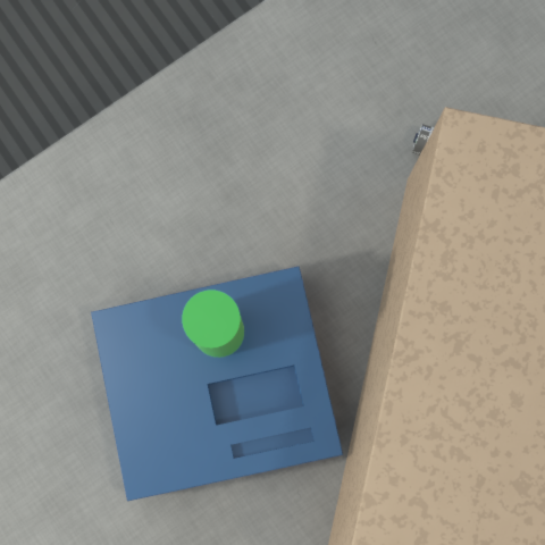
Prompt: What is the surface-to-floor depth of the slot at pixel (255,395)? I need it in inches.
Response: 0.5 in

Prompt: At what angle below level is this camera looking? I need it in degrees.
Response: 81 degrees

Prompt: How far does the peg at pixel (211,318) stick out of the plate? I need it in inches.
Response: 2.5 in

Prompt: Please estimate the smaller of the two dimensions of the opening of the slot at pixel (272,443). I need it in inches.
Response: 0.3 in

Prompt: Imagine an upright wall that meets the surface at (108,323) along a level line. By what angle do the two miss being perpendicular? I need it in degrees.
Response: 0 degrees

